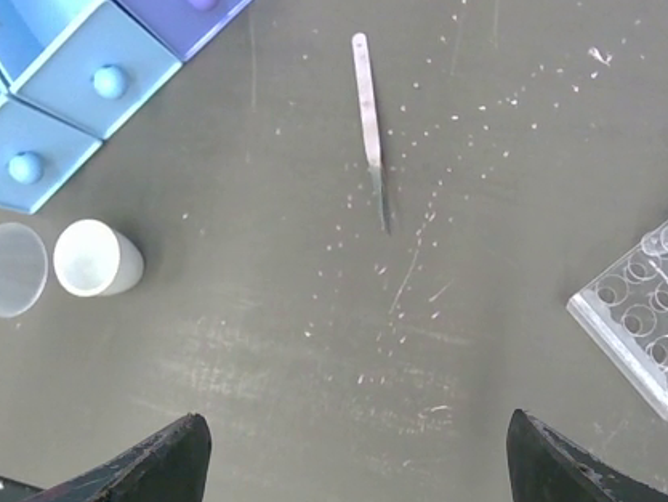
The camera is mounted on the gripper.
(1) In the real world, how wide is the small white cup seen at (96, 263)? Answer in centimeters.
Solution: I'd say 5 centimeters.
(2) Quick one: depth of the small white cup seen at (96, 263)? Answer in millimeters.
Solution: 370 millimeters.
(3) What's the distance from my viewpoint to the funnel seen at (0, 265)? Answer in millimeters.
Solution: 429 millimeters.
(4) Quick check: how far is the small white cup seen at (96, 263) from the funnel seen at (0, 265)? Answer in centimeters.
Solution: They're about 11 centimeters apart.
